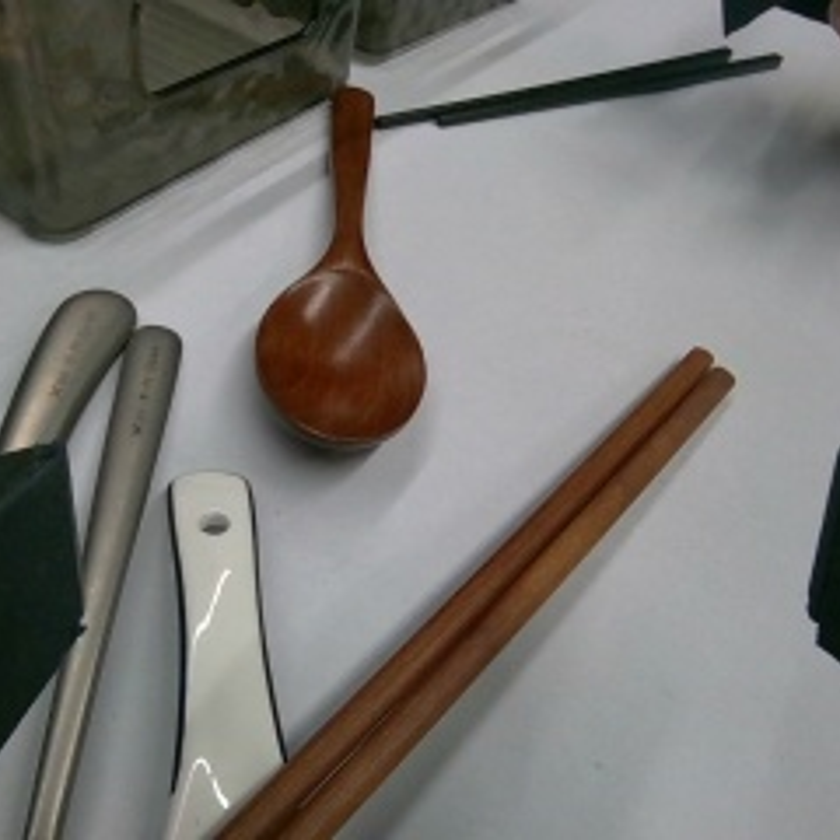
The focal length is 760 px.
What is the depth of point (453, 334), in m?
0.22
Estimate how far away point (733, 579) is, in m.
0.18
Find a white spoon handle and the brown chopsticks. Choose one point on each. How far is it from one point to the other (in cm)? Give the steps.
White spoon handle: at (218, 645), depth ≈ 14.0 cm
Brown chopsticks: at (495, 596), depth ≈ 15.8 cm
Gap in the image plane ≈ 5.4 cm
Depth gap = 15.8 - 14.0 = 1.8 cm
Distance = sqrt(gap in the image plane^2 + depth gap^2) = sqrt(5.4^2 + 1.8^2) = 5.7 cm
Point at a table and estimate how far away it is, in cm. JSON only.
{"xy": [726, 264], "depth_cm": 27.1}
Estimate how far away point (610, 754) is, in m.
0.15
